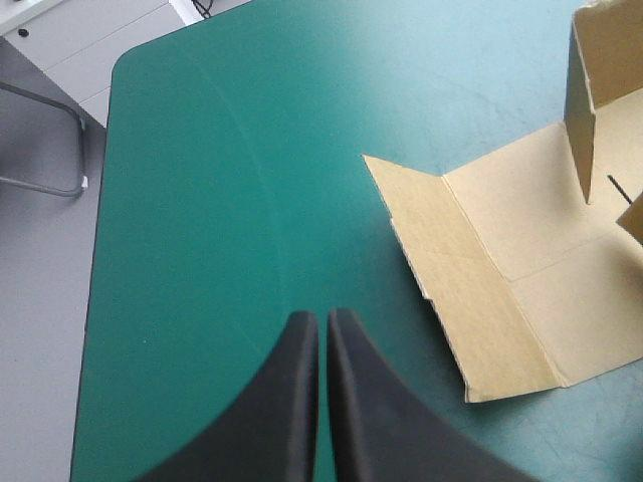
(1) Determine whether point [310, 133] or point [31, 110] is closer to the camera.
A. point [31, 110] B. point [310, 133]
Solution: B
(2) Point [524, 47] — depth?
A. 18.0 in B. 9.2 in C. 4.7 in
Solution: A
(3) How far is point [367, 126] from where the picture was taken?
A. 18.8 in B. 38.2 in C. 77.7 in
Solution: A
